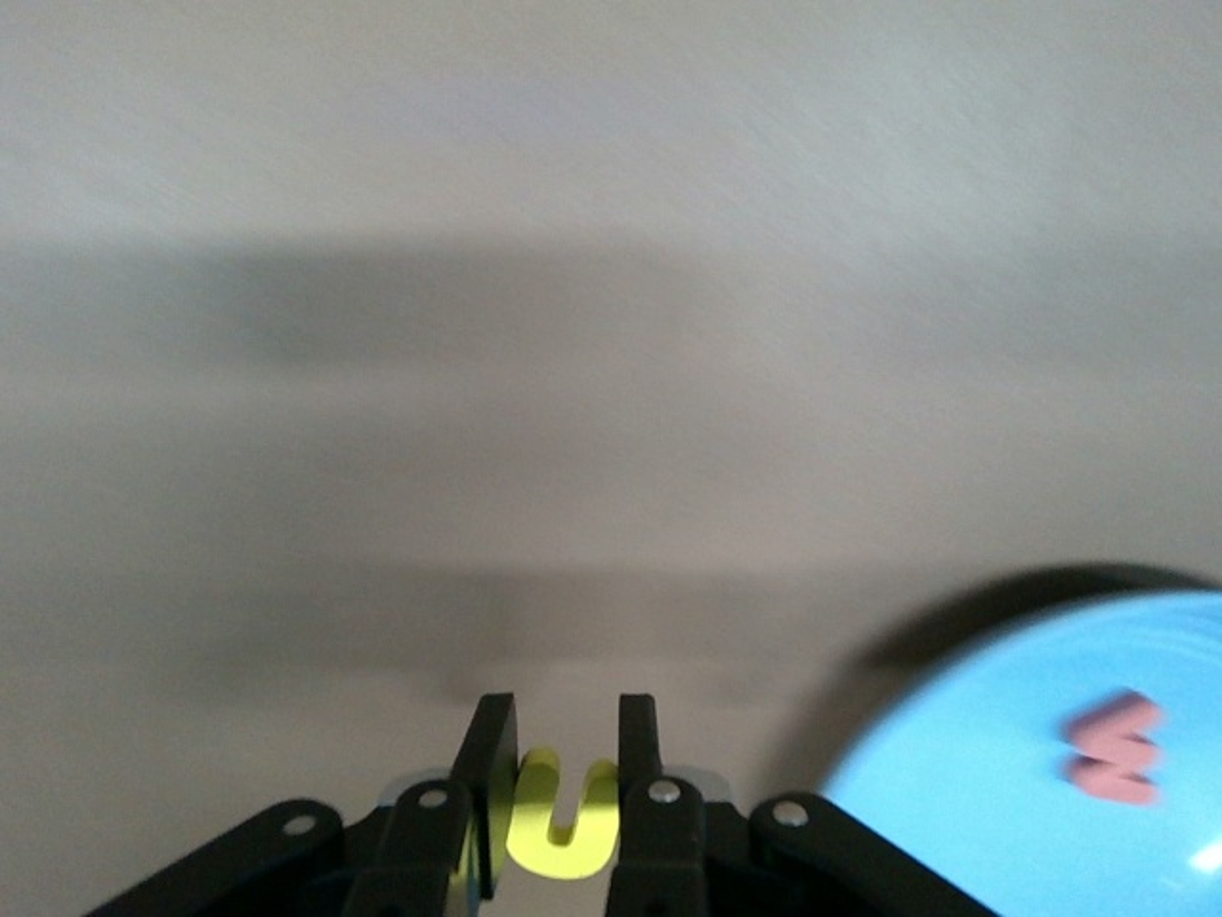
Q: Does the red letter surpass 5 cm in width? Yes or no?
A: No
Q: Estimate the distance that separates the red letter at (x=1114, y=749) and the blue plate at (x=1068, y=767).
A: 1.4 cm
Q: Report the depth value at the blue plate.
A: 22.7 cm
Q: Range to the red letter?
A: 22.0 cm
